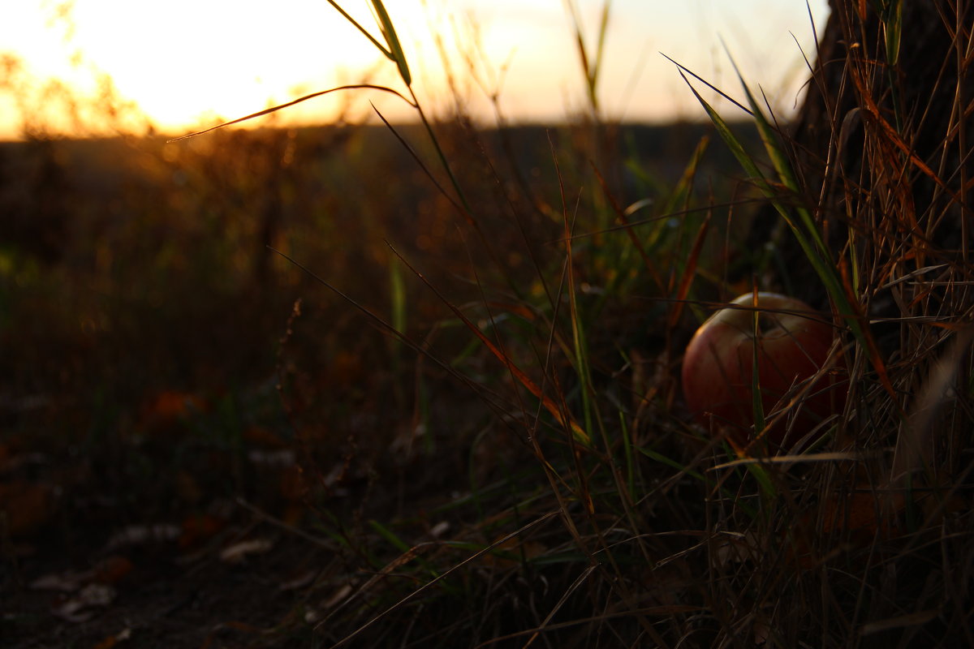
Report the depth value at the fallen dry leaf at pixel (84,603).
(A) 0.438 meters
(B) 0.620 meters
B
